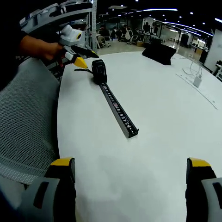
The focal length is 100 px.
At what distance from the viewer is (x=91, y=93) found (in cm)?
33.6

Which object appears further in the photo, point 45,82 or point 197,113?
point 45,82

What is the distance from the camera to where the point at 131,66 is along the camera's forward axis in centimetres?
47.2

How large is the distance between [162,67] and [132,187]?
22.79 inches

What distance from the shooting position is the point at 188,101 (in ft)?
0.897

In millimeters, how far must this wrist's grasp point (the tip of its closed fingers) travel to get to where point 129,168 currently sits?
67

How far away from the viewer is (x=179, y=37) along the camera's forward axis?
3.527 m

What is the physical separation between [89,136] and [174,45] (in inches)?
252.56

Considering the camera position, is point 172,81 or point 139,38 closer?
point 172,81

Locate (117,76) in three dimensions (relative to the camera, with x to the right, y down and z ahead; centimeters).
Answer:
(2.5, -14.6, 40.1)

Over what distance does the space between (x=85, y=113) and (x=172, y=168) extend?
260 mm

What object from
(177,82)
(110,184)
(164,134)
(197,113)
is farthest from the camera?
(177,82)

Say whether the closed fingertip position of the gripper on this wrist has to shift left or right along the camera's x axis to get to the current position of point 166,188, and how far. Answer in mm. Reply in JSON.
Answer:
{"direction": "right", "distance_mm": 76}

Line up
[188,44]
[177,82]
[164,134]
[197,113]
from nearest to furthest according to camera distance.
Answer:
[164,134]
[197,113]
[177,82]
[188,44]

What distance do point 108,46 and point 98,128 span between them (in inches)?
180.81

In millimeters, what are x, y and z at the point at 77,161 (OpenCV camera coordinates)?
(-77, 106, 186)

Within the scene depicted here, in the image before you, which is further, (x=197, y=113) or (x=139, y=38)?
(x=139, y=38)

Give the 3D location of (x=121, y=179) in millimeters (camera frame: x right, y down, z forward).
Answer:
(14, 130, 154)

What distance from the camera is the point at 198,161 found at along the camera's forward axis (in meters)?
0.065

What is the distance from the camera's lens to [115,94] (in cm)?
31.9

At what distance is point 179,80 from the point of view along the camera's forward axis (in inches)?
14.77

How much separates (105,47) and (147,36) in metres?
2.242

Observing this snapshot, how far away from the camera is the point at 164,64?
501 mm

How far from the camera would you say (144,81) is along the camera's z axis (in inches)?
14.36

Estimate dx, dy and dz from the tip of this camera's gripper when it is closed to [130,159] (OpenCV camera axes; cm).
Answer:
(1.1, 3.4, 5.8)

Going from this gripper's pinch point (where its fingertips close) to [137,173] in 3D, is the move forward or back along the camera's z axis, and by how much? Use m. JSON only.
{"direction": "forward", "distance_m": 0.037}

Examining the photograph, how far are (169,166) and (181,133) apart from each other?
9.8 centimetres
